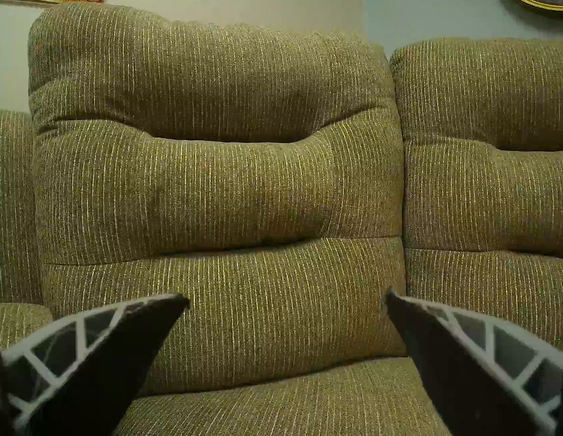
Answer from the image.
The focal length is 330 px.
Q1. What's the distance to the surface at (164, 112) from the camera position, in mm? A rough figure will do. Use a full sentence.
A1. Judging by eye, the surface at (164, 112) is 540 mm from the camera.

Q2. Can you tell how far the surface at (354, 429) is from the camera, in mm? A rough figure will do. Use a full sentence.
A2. The distance from the camera to the surface at (354, 429) is 361 mm.

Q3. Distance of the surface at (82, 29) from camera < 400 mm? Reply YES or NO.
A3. NO.

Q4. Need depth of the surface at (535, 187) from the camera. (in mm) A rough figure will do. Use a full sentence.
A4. The z-distance from the camera to the surface at (535, 187) is 525 mm.

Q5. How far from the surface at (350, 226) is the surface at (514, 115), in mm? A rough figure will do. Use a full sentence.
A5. The actual distance between the surface at (514, 115) and the surface at (350, 226) is close to 390 mm.

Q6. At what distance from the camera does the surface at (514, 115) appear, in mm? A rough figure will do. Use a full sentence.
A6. The distance between the camera and the surface at (514, 115) comes out to 570 mm.

